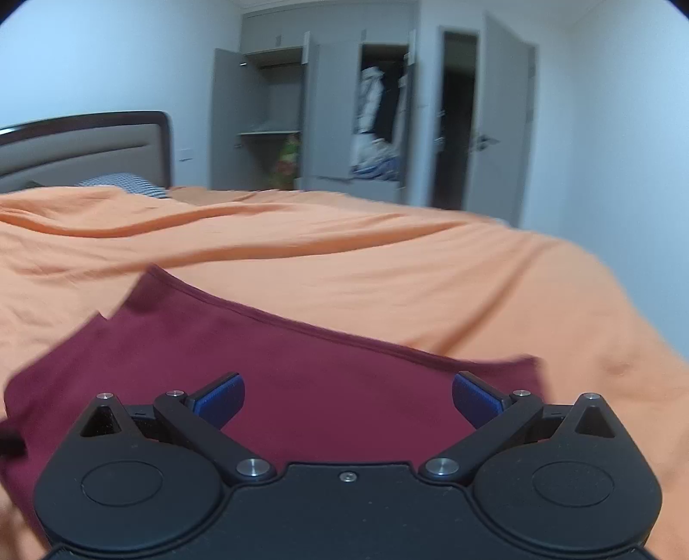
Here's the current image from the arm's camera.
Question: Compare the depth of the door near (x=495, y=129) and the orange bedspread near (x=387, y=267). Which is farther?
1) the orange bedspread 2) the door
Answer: 2

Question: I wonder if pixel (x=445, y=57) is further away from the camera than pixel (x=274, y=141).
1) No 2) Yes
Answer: 1

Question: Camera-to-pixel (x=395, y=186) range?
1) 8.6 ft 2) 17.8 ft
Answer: 1

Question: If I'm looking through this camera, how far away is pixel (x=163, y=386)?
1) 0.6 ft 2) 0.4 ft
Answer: 1

